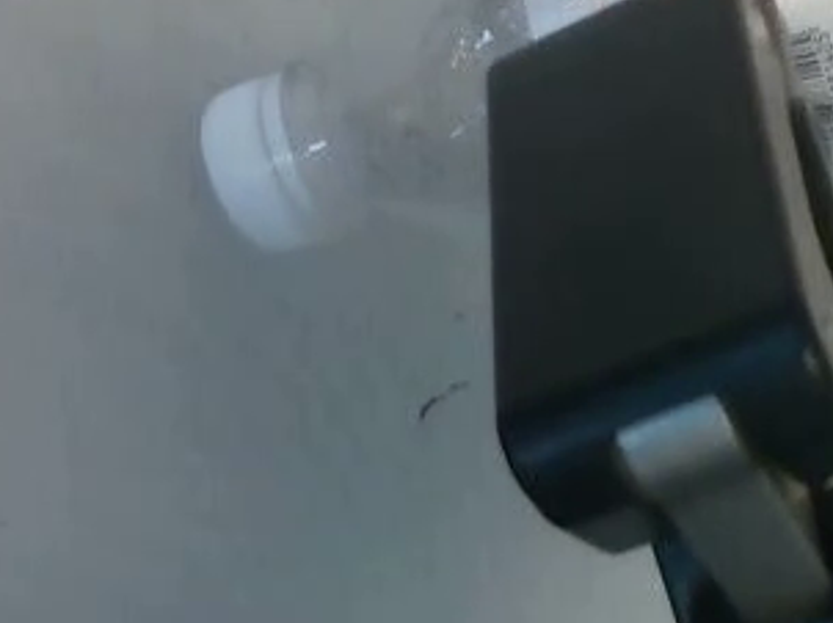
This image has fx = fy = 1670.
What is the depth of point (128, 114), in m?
0.34
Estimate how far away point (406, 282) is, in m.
0.37
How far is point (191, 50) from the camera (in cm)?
33.4
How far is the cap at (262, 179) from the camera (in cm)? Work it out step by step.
Actual size ≈ 3.1 cm
Endpoints: (233, 85), (284, 248)
Size in pixels = √((284 - 233)² + (248 - 85)²) = 171 px
Depth = focal length · actual size / size in pixels = 1670 · 3.1 / 171 = 30.3 cm
